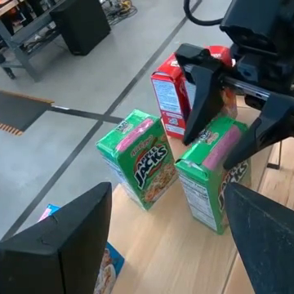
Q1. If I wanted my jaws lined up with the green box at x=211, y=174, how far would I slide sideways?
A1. About 1.9 inches to the right.

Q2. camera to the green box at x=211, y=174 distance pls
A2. 9.5 inches.

